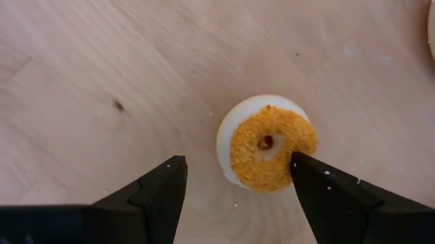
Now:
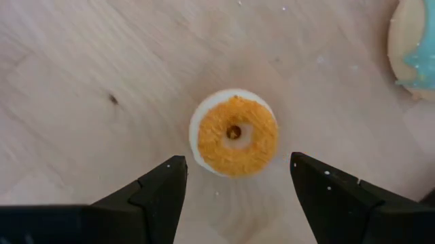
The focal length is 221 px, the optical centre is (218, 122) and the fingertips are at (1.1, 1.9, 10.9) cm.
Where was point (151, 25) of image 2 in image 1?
[156, 22]
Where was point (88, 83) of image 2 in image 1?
[91, 89]
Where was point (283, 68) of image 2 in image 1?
[305, 63]
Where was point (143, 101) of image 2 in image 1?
[150, 106]
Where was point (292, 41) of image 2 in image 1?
[315, 32]
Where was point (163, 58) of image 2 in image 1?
[169, 58]
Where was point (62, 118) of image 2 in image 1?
[64, 127]
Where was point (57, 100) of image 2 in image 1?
[58, 109]
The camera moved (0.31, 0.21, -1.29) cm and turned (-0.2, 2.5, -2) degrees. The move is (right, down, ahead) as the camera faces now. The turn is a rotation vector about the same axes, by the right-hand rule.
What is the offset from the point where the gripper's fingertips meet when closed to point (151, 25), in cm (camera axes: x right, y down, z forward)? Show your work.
Same point in image 1: (156, 22)
Lens distortion: small
With the camera's turn undone = (156, 22) rotated by (0.2, -2.5, 2) degrees = (149, 17)
Disparity in y = 17 - 25 = -8 px, too small to triangulate
Depth ~ 11.8 cm
Right of the camera = (x - centre x) * depth / focal length = (151 - 218) * 11.8 / 221 = -3.6 cm
Down from the camera = (y - centre y) * depth / focal length = (25 - 122) * 11.8 / 221 = -5.2 cm
Offset = (right, down, depth) - fingertips = (-3.6, -5.2, 11.8) - (1.1, 1.9, 10.9) = (-4.7, -7.1, 0.9) cm
Between the fingers? no
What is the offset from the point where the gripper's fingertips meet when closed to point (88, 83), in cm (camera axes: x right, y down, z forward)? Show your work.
Same point in image 1: (91, 89)
Lens distortion: small
With the camera's turn undone = (91, 89) rotated by (0.2, -2.5, 2) degrees = (79, 83)
Disparity in x = 79 - 88 = -9 px, too small to triangulate
Depth ~ 12.1 cm
Right of the camera = (x - centre x) * depth / focal length = (88 - 218) * 12.1 / 221 = -7.1 cm
Down from the camera = (y - centre y) * depth / focal length = (83 - 122) * 12.1 / 221 = -2.1 cm
Offset = (right, down, depth) - fingertips = (-7.1, -2.1, 12.1) - (1.1, 1.9, 10.9) = (-8.2, -4.0, 1.2) cm
Between the fingers? no
